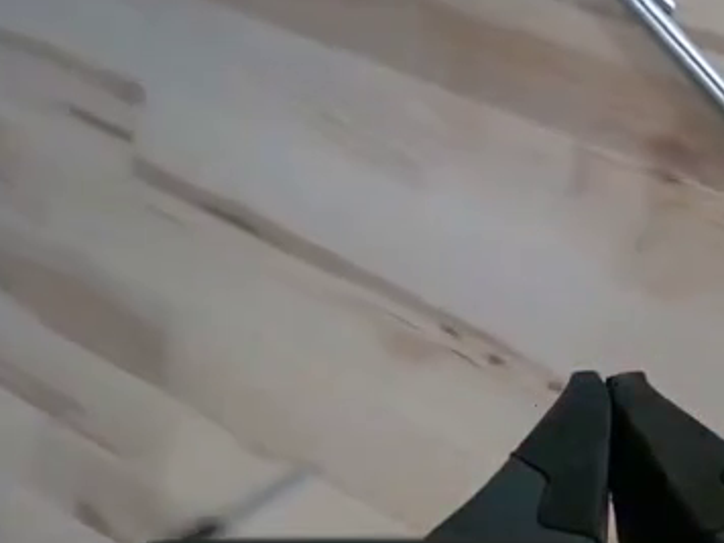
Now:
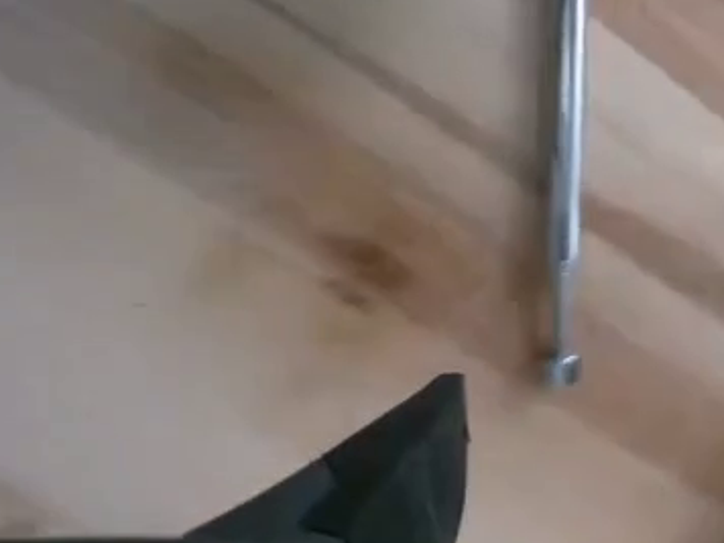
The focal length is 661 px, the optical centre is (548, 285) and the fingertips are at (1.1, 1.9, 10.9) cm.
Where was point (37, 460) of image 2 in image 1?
[496, 314]
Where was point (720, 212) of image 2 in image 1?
out of view
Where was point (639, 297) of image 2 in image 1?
out of view
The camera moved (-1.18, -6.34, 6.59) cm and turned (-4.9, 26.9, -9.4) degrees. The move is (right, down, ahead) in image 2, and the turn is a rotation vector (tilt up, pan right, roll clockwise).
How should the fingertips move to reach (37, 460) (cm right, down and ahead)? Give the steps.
In image 1: (496, 314)
Lens distortion: small
Corrected for the turn = (496, 314) rotated by (4.9, -26.9, 9.4) degrees = (146, 217)
Parallax in y = 217 − 460 = -243 px
Pixels from centre = 217 − 285 = -68 px
Depth = (focal length × move down − pixels from centre × move ahead) ÷ parallax = (661 × (-6.34) − (-68) × 6.59) ÷ (-243) = (-4190.74 − (-448.12)) ÷ (-243) = -3742.62 ÷ (-243) = 15.4 cm
Right of the camera ≈ -12.1 cm
Down from the camera ≈ 4.1 cm
From the fingertips = (right, down, depth) − fingertips = (-12.1, 4.1, 15.4) − (1.1, 1.9, 10.9) = (-13.2, 2.2, 4.5) cm
Is that point where the fingertips would close? no
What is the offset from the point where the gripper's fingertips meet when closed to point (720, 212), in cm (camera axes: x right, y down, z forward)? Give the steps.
In image 1: out of view, so can't triangulate
Depth ≈ 17.5 cm
Right of the camera = (x − centre x) × depth ÷ focal length = (720 − 548) × 17.5 ÷ 661 = 4.6 cm
Down from the camera = (y − centre y) × depth ÷ focal length = (212 − 285) × 17.5 ÷ 661 = -1.9 cm
From the fingertips = (right, down, depth) − fingertips = (4.6, -1.9, 17.5) − (1.1, 1.9, 10.9) = (3.5, -3.8, 6.6) cm
Is that point where the fingertips would close? no
